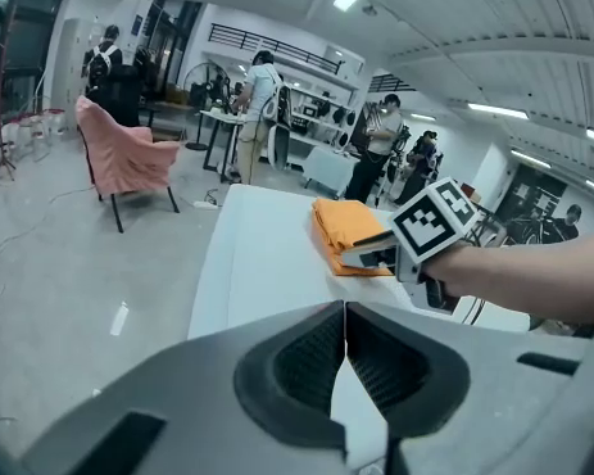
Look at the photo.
Prompt: camera to the point at 461,249 distance pls
Response: 0.17 m

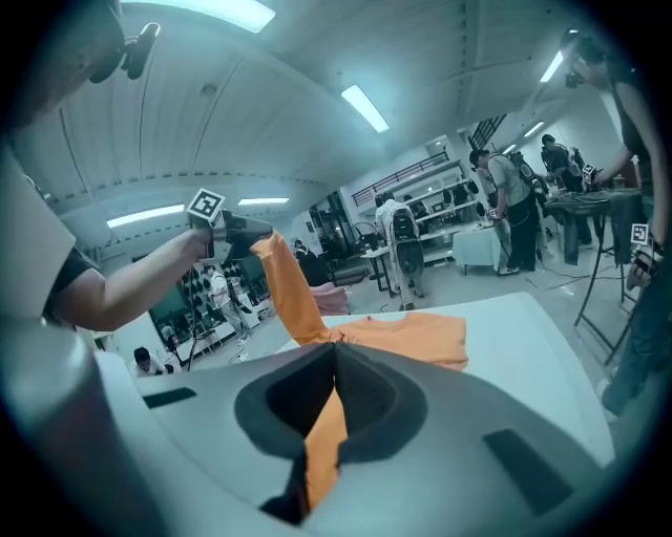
Prompt: camera to the point at 206,318 distance pls
Response: 3.10 m

